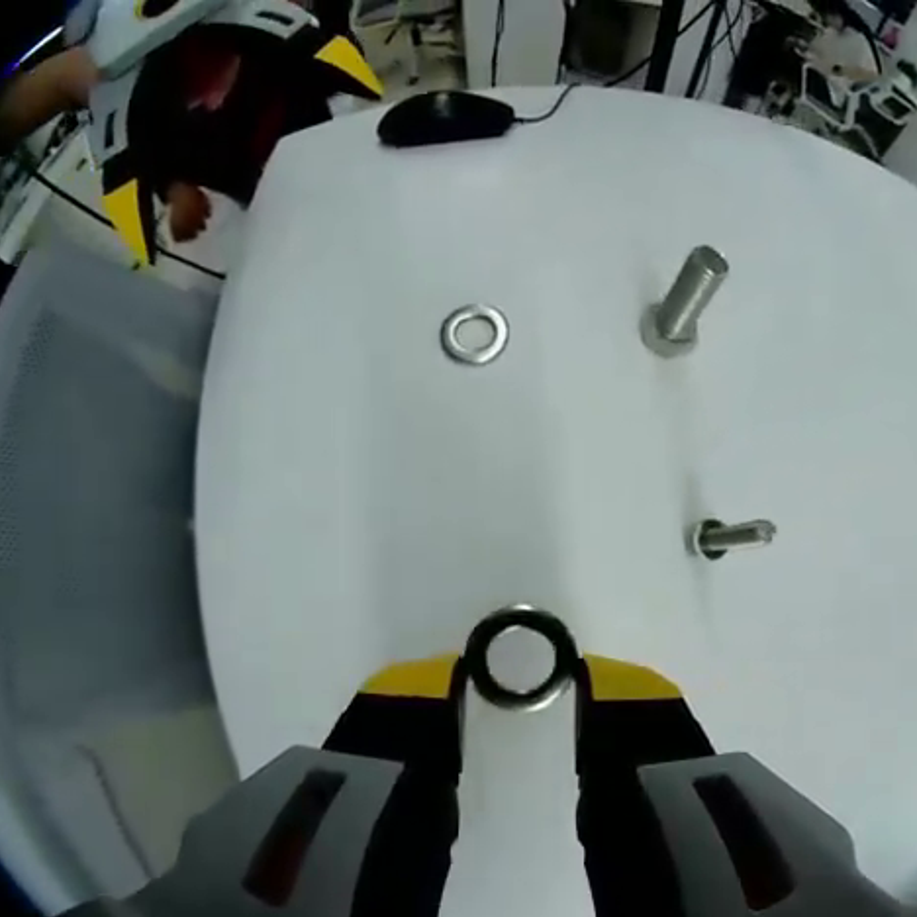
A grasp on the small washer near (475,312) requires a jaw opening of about 0.035 metres.
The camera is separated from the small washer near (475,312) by 0.211 metres.
